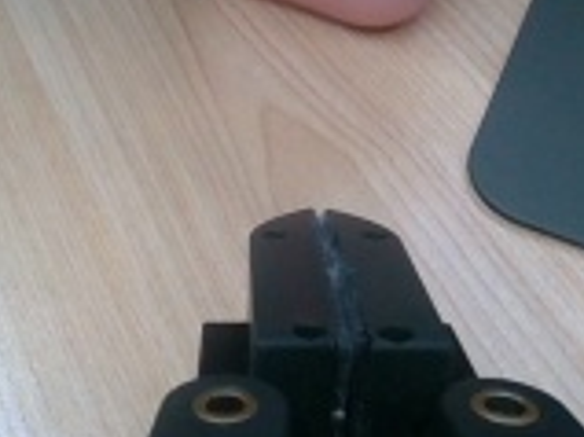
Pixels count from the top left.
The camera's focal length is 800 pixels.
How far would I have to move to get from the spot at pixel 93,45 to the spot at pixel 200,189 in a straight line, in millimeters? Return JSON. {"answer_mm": 55}
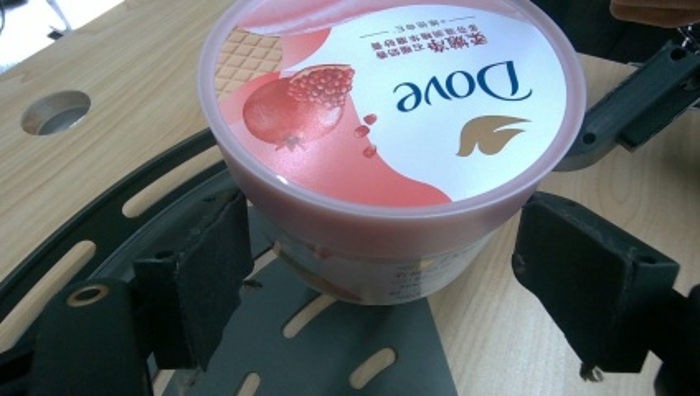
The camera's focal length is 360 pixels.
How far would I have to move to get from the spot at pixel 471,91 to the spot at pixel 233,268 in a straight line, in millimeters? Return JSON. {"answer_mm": 67}
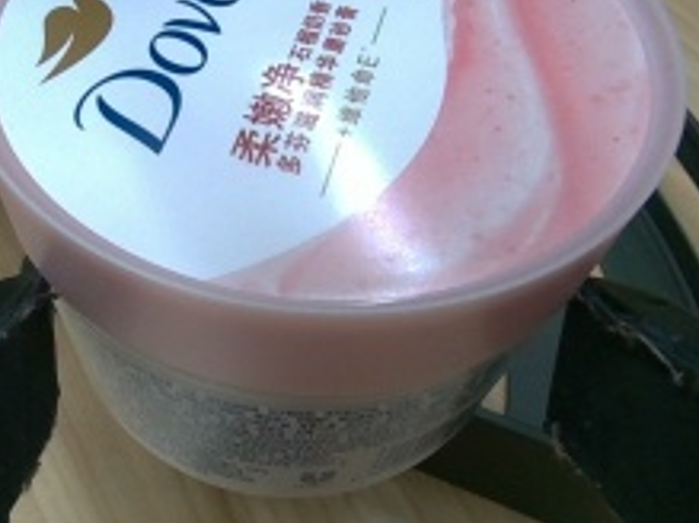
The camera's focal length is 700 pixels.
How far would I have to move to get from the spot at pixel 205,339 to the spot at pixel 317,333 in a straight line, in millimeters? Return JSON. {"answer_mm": 11}
